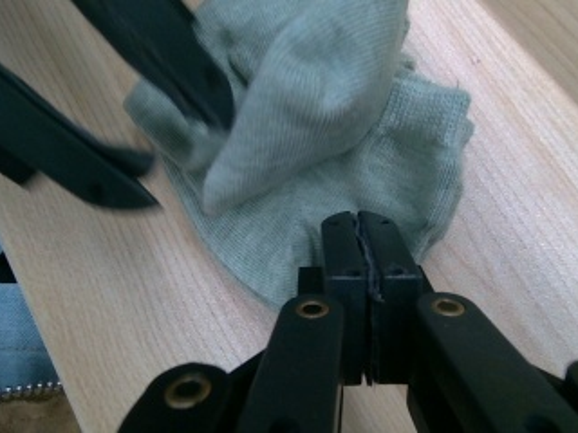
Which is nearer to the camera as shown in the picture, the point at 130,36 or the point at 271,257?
the point at 130,36

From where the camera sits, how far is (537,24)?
12.1 centimetres

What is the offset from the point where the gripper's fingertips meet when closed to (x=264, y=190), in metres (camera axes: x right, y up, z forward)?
(-0.024, 0.013, -0.017)

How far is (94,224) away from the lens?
12.9cm

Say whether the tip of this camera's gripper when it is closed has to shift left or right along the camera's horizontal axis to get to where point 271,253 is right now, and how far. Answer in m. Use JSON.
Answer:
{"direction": "left", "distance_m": 0.022}

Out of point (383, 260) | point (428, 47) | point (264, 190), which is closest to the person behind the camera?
point (383, 260)

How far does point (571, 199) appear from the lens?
0.109 metres

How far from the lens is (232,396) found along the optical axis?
5.2 cm

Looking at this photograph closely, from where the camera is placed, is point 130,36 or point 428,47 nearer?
point 130,36

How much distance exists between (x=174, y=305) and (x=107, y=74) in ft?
0.272

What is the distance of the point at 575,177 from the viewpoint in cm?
11.0

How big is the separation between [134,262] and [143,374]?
3.3 centimetres

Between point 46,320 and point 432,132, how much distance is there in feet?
0.406

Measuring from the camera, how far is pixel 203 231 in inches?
4.24

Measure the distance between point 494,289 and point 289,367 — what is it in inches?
3.21

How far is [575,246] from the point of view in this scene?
0.106 metres

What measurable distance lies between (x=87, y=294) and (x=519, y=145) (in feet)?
0.458

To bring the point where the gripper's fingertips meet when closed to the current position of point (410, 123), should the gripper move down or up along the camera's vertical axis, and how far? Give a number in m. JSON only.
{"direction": "up", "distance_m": 0.027}

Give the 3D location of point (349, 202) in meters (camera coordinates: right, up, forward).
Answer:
(0.015, 0.003, 0.094)

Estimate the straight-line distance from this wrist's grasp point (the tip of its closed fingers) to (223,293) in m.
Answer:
0.041

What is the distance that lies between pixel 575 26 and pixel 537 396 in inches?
5.11

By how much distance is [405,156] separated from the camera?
0.288 feet

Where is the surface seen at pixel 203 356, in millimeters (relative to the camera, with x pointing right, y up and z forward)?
(-24, -40, 115)

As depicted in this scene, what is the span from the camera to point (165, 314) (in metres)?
0.119

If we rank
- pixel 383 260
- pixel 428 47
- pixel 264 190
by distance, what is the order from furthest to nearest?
pixel 428 47, pixel 264 190, pixel 383 260

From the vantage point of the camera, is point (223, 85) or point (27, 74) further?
point (27, 74)

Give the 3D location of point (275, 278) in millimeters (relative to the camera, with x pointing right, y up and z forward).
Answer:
(-3, -15, 97)
